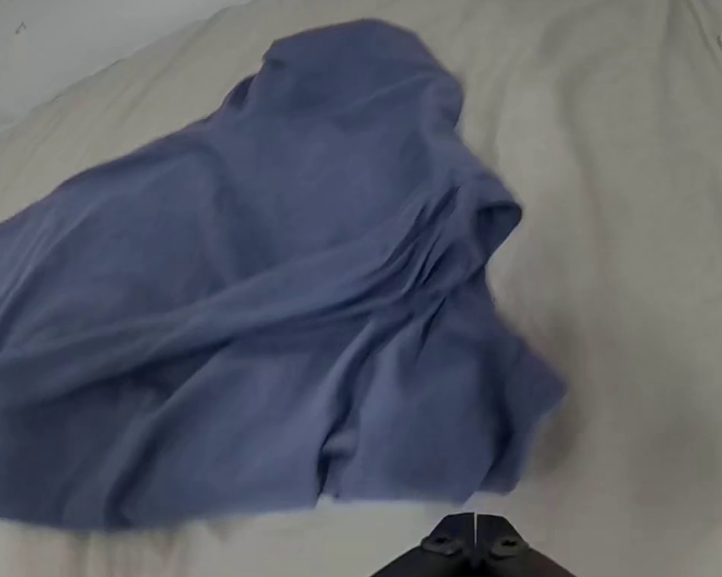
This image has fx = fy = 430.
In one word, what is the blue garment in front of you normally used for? wearing
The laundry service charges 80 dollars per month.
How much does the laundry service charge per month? 80 dollars
Kindly provide the distance between the shirt at pixel x=219, y=305 and the spot at x=462, y=154. No need to be exact. Spell it out. One hundred fifty-five millimetres
Which one is farther, camera-wise: the spot at x=677, y=459 or the shirt at pixel x=219, y=305? The shirt at pixel x=219, y=305
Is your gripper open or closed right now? closed
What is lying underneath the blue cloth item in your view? a pale beige sheet
